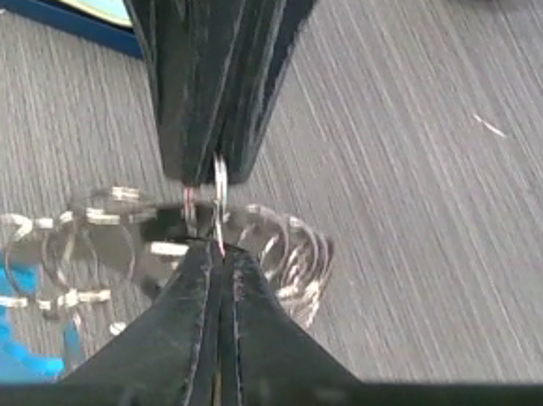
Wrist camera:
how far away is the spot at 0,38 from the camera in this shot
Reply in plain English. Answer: From where the picture was taken, the spot at 0,38 is about 38.8cm away.
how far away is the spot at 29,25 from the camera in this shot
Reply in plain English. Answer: From where the picture was taken, the spot at 29,25 is about 39.7cm away.
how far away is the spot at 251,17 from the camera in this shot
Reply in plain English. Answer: From where the picture was taken, the spot at 251,17 is about 13.5cm away.
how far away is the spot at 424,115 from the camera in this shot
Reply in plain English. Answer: From where the picture was taken, the spot at 424,115 is about 44.2cm away.
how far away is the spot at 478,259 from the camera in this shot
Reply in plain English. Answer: From where the picture was taken, the spot at 478,259 is about 40.7cm away.
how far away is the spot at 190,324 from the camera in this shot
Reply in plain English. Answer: From where the picture was taken, the spot at 190,324 is about 10.0cm away.
